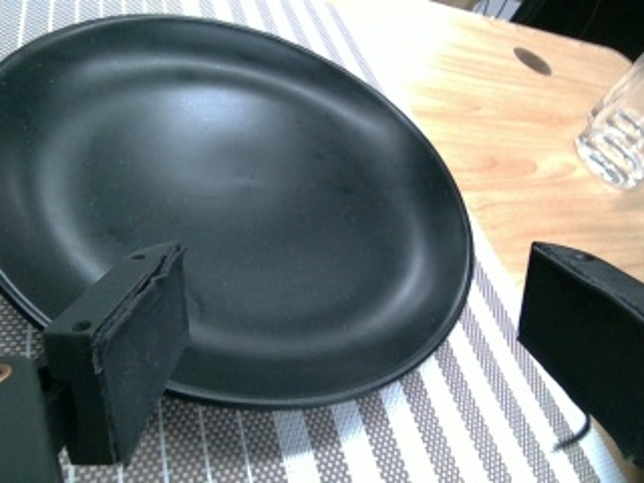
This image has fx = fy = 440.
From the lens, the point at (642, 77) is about 13.0 inches away.
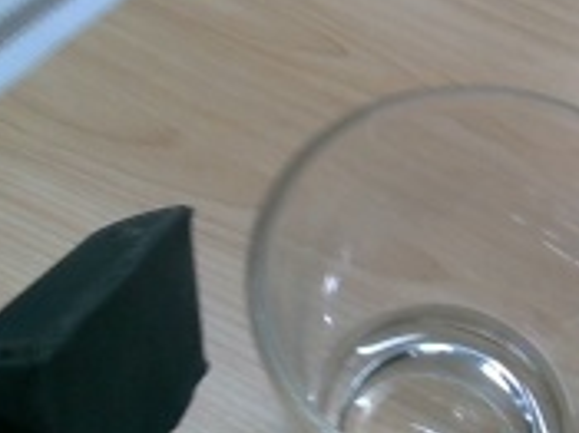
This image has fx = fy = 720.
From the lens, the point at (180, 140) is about 9.0 inches away.
